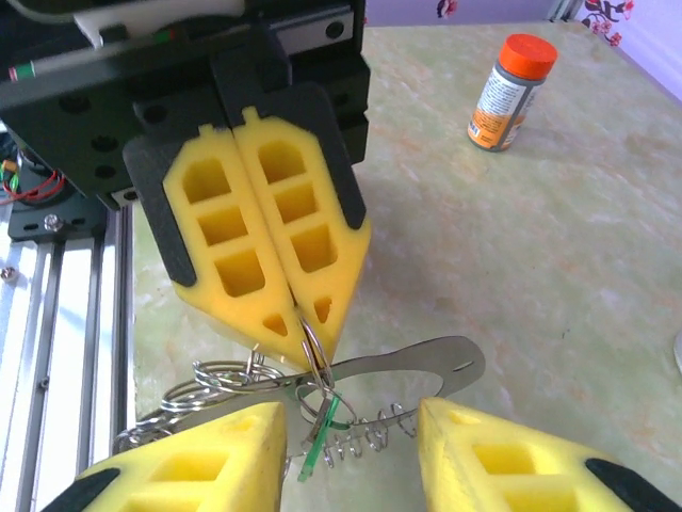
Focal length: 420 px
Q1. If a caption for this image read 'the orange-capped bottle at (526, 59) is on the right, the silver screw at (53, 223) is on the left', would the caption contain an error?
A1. No

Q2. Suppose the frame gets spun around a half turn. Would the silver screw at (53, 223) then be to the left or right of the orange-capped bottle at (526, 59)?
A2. Right

